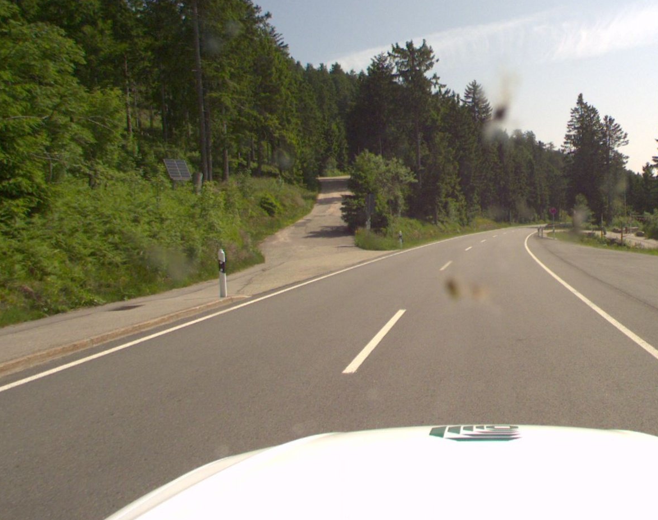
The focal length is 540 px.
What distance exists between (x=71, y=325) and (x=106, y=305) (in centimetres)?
324

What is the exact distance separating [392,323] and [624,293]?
5262mm

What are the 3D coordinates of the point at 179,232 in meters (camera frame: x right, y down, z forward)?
(-4.24, -0.87, 18.29)

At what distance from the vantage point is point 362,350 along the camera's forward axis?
6769 mm

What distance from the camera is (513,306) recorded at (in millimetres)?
9268

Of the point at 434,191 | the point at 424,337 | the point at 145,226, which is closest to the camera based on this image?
the point at 424,337

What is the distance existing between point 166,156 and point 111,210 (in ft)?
154

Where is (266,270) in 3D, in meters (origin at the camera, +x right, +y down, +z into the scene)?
(-2.00, 0.35, 21.39)

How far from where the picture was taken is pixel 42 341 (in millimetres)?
8542

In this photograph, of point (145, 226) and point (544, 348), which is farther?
point (145, 226)

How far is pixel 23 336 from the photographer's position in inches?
366

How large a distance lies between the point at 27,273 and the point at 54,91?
216 inches

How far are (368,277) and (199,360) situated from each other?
9483 mm

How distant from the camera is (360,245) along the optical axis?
33.4m

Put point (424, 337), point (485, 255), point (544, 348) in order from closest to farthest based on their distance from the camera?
point (544, 348)
point (424, 337)
point (485, 255)

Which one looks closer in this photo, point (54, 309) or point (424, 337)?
point (424, 337)

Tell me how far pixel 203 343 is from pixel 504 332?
13.2 ft

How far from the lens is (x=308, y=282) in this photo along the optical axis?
51.7 ft

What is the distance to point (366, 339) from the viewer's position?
24.4 ft

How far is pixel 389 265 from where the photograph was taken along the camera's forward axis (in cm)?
2039

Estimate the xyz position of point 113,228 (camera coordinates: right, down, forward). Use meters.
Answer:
(-5.30, -0.86, 16.08)

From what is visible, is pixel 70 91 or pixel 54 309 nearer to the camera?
pixel 54 309

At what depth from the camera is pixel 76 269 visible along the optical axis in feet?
43.7
